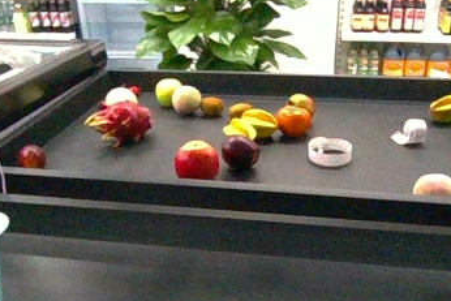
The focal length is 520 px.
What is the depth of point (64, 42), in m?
1.650
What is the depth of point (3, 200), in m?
0.912
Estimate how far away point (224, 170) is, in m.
1.147
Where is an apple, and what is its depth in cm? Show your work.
Pixel: (196, 159)
Endpoints: (175, 159), (218, 159)
Size in the image = 218 - 175 = 43 px
Physical size ≈ 8.9 cm
Distance from the camera = focal length * physical size / size in the image = 520 * 8.9 / 43 = 107.6 cm
